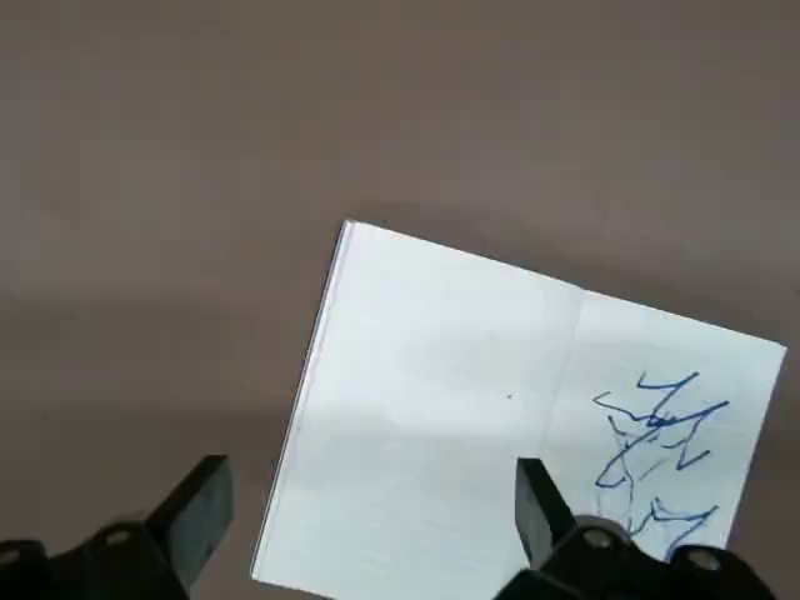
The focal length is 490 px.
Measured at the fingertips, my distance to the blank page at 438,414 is 12 cm.
